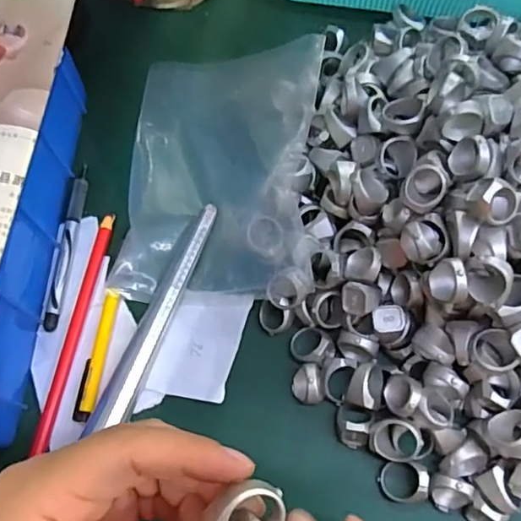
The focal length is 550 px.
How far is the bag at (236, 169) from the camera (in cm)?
38.4
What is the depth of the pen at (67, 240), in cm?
37.9
